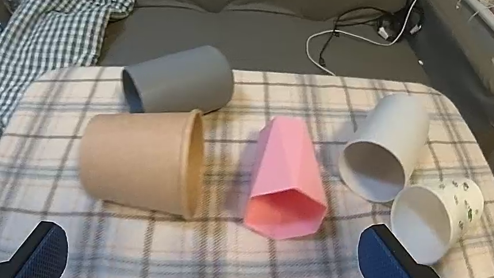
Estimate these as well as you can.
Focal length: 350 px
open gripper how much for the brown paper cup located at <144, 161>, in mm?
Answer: 72 mm
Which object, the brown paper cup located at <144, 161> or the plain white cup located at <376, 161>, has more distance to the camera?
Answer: the plain white cup
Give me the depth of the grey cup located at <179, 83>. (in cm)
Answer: 32.8 cm
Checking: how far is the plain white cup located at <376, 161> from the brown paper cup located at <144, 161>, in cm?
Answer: 23.4 cm
